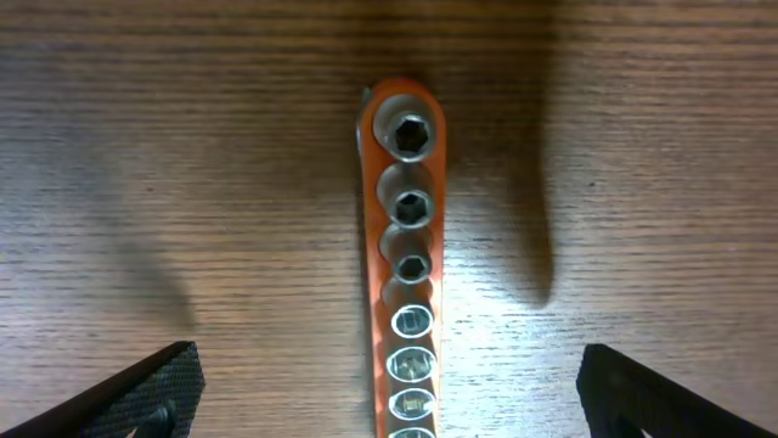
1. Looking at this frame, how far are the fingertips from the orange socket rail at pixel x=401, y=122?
5.8 cm
